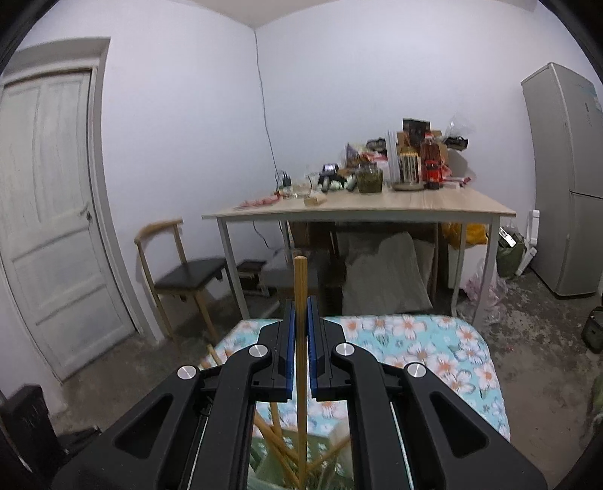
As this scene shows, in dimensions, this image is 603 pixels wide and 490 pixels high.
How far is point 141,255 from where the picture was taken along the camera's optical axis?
102.5cm

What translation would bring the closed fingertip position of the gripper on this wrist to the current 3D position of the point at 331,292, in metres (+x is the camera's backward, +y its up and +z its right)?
(-1.118, -0.200, 0.180)

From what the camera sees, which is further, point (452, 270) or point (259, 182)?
point (259, 182)

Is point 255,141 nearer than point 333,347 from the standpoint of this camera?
No

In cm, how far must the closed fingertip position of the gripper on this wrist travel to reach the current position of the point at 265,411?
30.0

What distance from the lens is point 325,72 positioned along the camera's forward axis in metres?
1.664

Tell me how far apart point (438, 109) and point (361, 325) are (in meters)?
1.853

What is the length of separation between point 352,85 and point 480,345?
2.066 meters

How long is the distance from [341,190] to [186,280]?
3.073 ft

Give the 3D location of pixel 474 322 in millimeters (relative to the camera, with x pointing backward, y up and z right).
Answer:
(-619, -260, 626)

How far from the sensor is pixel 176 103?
48.30 inches

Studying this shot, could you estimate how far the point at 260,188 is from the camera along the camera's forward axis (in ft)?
6.927

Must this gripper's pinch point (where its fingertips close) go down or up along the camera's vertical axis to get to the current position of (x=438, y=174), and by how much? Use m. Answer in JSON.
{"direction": "up", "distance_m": 0.386}

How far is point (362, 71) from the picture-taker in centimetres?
151.9

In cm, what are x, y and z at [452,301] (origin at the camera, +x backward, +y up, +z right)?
(-112.0, -30.4, 89.8)

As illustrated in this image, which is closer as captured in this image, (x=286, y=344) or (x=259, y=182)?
(x=286, y=344)

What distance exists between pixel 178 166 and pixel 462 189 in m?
1.675

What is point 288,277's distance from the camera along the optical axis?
44.28 inches

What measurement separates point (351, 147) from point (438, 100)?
2.975ft

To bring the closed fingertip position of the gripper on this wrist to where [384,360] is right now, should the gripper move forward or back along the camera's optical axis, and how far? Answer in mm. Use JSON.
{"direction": "forward", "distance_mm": 250}

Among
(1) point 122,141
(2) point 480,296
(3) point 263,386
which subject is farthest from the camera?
(1) point 122,141

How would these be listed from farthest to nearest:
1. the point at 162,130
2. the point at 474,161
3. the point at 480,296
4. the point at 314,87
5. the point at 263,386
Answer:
the point at 314,87 > the point at 474,161 > the point at 162,130 > the point at 480,296 > the point at 263,386

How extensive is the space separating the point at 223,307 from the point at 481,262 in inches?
69.67

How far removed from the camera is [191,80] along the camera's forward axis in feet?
4.229

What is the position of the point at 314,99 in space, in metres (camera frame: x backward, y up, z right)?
(-1.817, 1.383, 0.142)

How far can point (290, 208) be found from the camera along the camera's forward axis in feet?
2.652

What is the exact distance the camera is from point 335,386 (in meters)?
0.066
